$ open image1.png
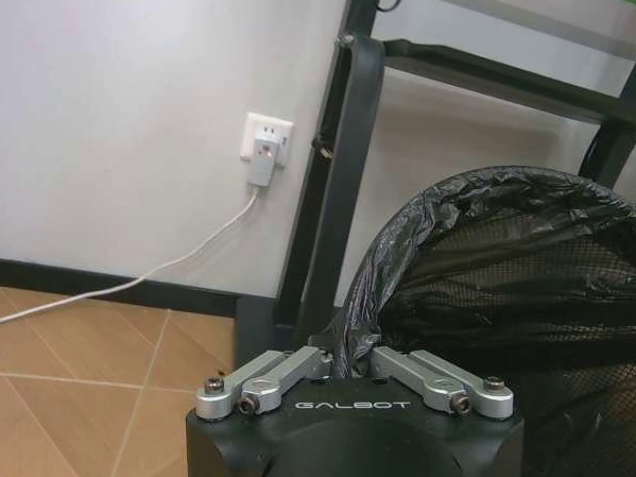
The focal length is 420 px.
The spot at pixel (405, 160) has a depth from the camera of 82.3 centimetres.
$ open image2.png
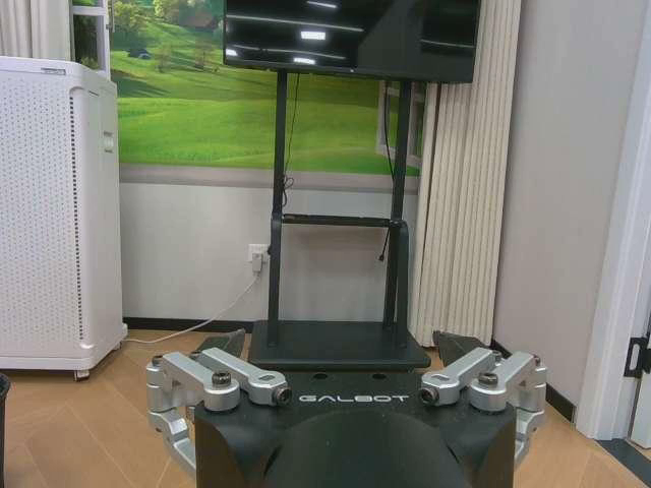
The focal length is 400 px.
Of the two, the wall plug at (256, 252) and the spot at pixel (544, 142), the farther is the wall plug at (256, 252).
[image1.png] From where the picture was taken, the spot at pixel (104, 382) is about 66.3 centimetres away.
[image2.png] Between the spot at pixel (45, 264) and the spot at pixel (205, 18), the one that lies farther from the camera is the spot at pixel (205, 18).
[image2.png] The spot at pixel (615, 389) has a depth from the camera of 122.2 centimetres.
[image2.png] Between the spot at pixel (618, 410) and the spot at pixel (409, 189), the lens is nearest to the spot at pixel (618, 410).
